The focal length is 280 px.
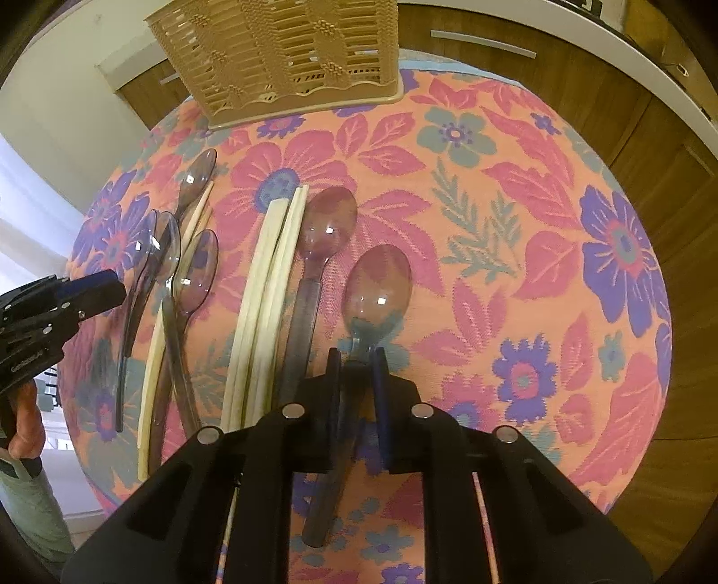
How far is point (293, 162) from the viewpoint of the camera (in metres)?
0.175

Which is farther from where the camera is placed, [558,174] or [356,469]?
[558,174]

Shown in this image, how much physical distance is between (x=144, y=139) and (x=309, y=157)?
268 mm

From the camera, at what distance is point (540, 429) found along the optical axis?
4.20 inches

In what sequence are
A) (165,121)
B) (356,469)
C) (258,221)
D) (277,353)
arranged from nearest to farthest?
(356,469) → (277,353) → (258,221) → (165,121)

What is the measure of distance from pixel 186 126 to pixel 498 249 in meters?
0.320

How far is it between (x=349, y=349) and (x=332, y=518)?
9.1cm

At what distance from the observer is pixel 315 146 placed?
0.583 feet

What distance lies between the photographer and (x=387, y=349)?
13.0cm

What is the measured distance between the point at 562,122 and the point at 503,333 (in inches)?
8.73

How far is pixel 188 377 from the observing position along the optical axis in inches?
5.31

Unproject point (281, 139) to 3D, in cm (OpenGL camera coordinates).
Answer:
(-5.9, 11.8, -18.5)

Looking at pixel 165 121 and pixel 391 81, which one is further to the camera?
pixel 165 121

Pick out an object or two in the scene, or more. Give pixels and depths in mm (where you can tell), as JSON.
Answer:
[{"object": "orange floral tablecloth", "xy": [516, 225], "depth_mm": 143}, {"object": "beige slotted plastic cutlery basket", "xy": [278, 59]}]

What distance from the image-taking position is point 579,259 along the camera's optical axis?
0.430ft

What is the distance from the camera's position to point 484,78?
0.638ft

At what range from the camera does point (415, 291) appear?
0.137m

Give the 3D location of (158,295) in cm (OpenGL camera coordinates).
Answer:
(-13.8, -0.2, -15.5)
